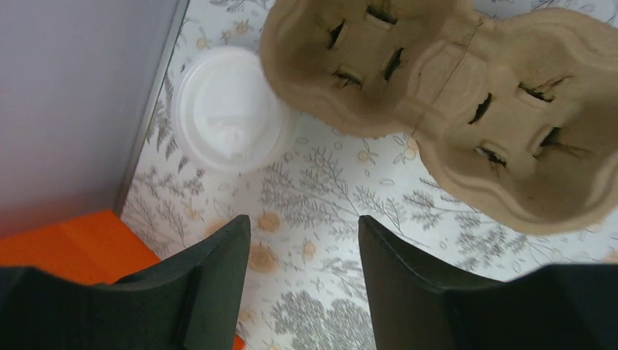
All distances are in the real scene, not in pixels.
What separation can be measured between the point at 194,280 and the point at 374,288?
0.215 ft

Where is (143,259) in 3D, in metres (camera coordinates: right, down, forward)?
(-0.172, 0.083, 0.319)

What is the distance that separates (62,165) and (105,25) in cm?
13.0

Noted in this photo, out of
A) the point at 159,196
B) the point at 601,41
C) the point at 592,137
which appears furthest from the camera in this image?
the point at 159,196

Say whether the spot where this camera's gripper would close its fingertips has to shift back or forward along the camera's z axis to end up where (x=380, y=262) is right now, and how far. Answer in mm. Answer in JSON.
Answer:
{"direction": "back", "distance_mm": 45}

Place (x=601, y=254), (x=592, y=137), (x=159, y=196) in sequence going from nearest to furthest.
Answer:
(x=592, y=137) → (x=601, y=254) → (x=159, y=196)

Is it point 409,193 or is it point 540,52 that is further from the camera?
point 409,193

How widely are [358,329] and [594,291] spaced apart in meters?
0.287

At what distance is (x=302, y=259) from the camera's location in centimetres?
29.2

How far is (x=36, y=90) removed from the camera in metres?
0.234

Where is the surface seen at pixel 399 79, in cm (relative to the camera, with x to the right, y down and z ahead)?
(5.4, -6.1, 19.1)

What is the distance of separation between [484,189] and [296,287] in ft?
0.633

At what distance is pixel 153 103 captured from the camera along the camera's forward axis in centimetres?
30.7

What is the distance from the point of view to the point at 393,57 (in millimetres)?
208

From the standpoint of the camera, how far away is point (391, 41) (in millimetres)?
207

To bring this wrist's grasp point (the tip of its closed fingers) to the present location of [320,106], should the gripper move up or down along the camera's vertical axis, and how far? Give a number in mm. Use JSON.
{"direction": "up", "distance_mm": 62}

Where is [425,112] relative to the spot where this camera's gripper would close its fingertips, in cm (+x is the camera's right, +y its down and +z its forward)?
(6.8, -5.6, 2.9)

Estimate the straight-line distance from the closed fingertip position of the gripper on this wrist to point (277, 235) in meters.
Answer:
0.151

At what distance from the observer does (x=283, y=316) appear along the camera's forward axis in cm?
30.8

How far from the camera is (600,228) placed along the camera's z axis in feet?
0.743

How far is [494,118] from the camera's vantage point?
0.199 meters

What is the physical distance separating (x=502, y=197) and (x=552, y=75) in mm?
74

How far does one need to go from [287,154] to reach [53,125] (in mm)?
196

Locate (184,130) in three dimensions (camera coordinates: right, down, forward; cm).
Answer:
(-10.0, -3.8, 24.8)

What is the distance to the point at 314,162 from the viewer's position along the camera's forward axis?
27.3 cm

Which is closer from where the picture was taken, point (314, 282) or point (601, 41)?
point (601, 41)

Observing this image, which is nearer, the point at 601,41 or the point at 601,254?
the point at 601,41
